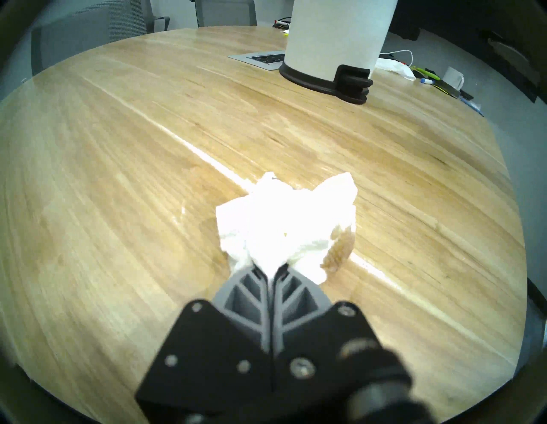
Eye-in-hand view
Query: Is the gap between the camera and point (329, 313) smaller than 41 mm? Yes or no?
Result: No.
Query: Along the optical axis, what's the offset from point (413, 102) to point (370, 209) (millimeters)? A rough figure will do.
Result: -249
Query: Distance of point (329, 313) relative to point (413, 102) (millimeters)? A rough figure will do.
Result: 538
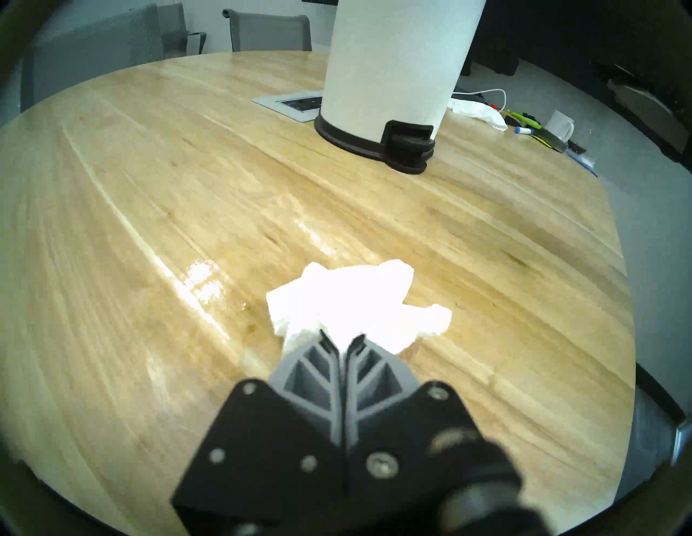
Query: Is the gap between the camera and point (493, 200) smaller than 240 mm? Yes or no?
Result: No.
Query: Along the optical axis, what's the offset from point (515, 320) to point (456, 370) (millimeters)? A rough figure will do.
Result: -37
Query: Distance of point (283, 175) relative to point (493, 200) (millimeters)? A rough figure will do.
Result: 259
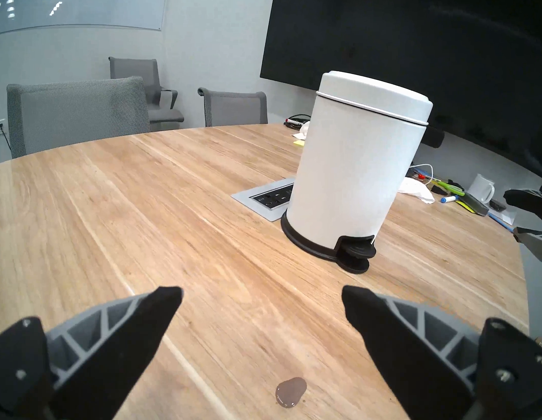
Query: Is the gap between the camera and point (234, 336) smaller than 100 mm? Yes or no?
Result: No.
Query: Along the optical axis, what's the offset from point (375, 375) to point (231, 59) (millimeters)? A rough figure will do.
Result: 1461
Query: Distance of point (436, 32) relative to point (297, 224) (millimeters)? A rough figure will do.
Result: 1021
